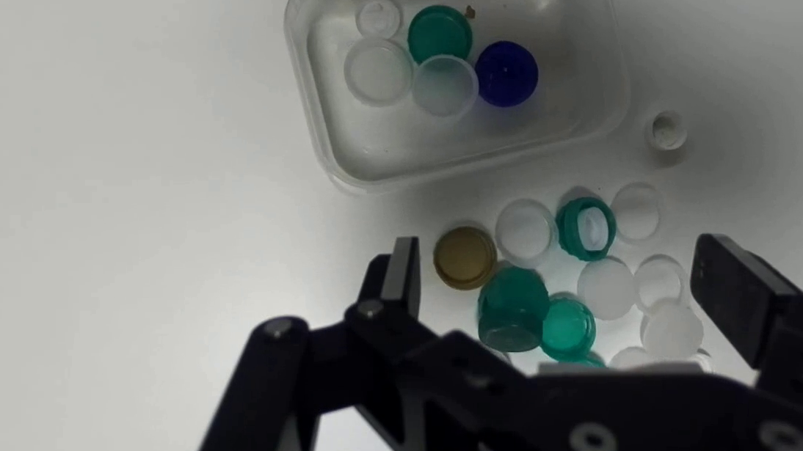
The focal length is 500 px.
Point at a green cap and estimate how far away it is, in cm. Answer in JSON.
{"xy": [439, 29], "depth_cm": 31.0}
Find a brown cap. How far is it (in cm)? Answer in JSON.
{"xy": [464, 249], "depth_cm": 31.8}
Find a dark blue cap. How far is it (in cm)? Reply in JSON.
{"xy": [507, 70], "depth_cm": 31.8}
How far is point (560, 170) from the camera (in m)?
0.336
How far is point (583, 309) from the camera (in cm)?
33.0
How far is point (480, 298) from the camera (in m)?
0.320
